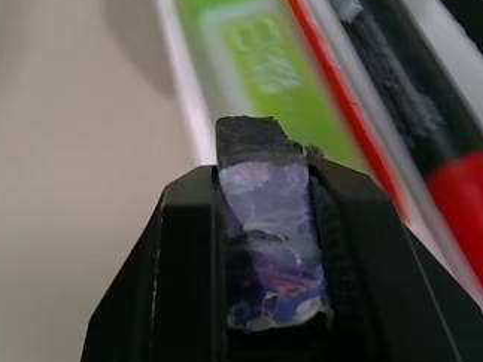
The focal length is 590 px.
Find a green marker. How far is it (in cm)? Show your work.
Pixel: (231, 5)
Edges: (218, 84), (299, 45)
Apparent size = √((299 - 218)² + (84 - 45)²) = 90 px
Physical size ≈ 2.4 cm
Depth = focal length · physical size / apparent size = 590 · 2.4 / 90 = 15.7 cm
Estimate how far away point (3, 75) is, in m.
0.21
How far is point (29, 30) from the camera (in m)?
0.22
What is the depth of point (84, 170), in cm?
17.9
